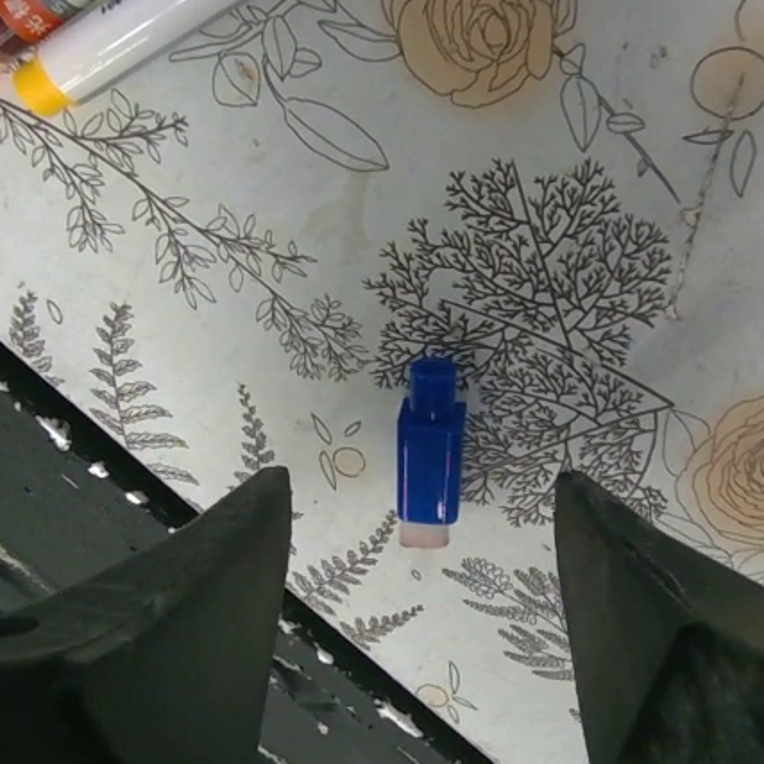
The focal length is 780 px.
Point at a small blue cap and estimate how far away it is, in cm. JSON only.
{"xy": [432, 417], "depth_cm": 15.2}
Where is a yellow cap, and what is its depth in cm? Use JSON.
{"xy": [47, 101], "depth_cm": 12.8}
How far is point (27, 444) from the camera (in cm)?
17.5
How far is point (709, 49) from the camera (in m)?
0.122
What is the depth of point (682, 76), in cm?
12.4
